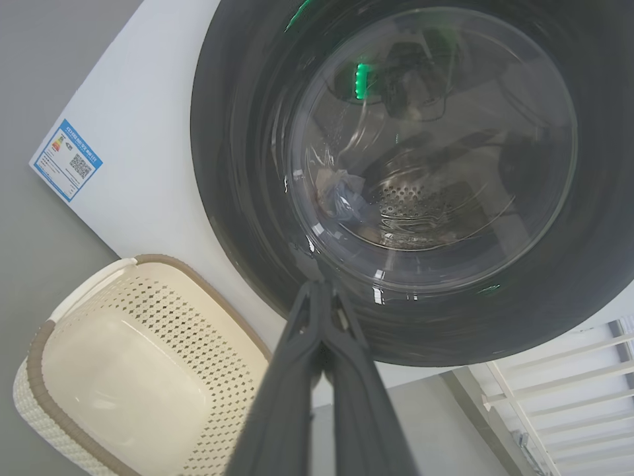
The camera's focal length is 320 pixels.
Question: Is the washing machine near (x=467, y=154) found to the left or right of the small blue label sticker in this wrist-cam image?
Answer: right

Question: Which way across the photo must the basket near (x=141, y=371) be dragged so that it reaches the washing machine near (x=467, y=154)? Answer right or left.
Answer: right

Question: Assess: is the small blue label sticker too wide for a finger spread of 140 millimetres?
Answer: nope

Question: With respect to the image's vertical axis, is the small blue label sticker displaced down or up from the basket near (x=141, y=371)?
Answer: up

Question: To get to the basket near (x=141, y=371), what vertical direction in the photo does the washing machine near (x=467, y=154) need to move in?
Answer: down

